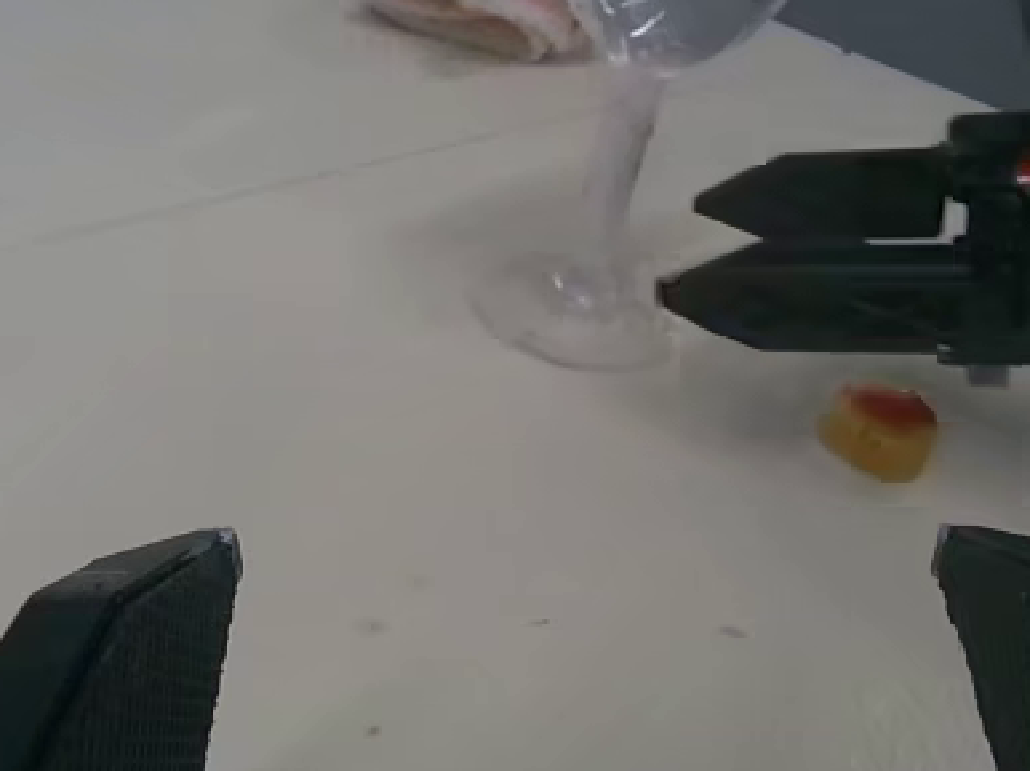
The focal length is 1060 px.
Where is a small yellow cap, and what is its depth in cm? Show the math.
Pixel: (879, 430)
Edges: (830, 403), (930, 453)
Span in the image = √((930 − 830)² + (453 − 403)²) = 112 px
Actual span ≈ 3.1 cm
Depth = focal length × actual span ÷ span in the image = 1060 × 3.1 ÷ 112 = 29.3 cm
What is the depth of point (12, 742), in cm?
6.4
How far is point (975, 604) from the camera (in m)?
0.098
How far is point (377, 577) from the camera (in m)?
0.235
